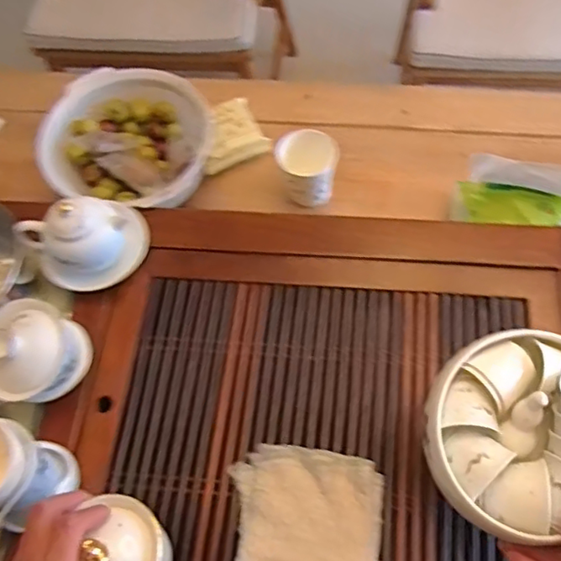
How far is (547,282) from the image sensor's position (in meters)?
0.620

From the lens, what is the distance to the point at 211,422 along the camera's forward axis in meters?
0.593

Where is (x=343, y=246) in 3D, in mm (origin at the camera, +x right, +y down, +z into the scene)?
(75, -38, 688)

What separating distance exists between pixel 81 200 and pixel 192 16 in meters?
0.874

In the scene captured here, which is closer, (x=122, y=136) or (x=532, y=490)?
(x=532, y=490)

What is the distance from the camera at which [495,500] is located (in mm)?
440

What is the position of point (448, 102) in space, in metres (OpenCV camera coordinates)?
(0.248, -0.257, 0.860)

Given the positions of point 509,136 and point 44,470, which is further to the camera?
point 509,136

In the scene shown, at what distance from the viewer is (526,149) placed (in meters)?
0.827

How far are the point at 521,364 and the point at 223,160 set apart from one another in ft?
1.609

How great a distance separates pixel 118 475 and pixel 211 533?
0.108m

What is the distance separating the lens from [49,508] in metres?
0.446

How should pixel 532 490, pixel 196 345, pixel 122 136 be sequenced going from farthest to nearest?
pixel 122 136, pixel 196 345, pixel 532 490

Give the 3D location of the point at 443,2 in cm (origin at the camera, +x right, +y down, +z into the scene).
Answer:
(36.3, -60.3, 131.4)

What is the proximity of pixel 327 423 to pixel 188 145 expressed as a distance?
0.365 meters

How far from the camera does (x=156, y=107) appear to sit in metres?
0.817

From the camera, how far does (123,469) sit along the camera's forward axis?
0.578m

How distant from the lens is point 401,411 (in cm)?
56.9

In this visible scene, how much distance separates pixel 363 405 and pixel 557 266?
0.263m

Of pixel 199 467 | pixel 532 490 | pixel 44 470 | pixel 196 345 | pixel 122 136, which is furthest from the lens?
pixel 122 136

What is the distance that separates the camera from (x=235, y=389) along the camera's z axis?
604mm

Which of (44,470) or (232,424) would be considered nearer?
(44,470)

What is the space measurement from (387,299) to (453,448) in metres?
0.215
